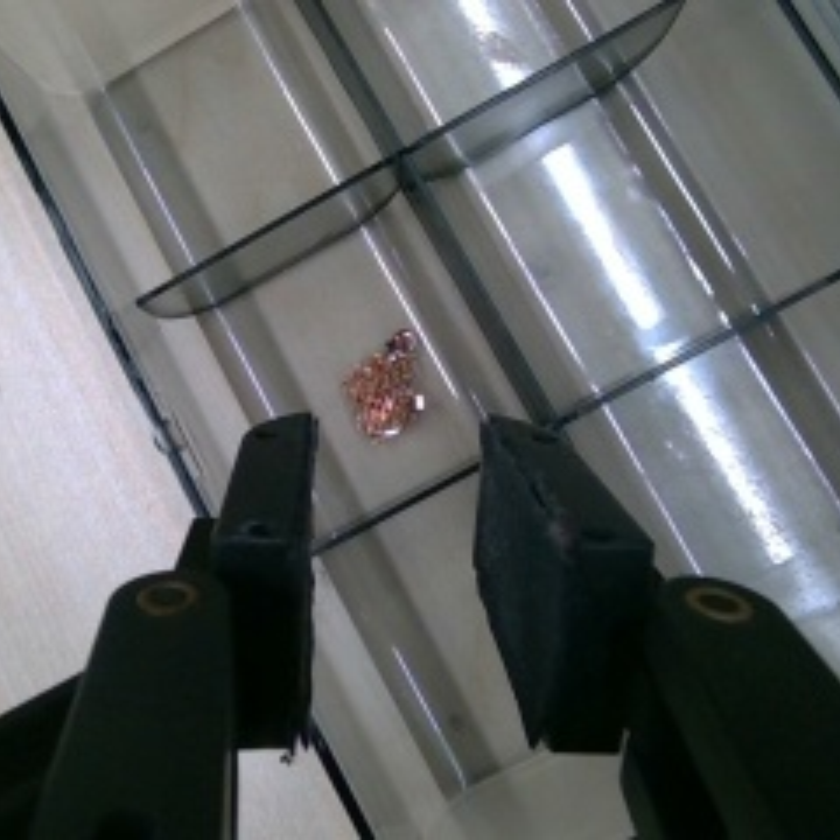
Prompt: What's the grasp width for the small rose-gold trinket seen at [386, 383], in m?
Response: roughly 0.018 m

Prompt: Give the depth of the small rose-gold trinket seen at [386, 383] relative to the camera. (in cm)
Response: roughly 16.6 cm

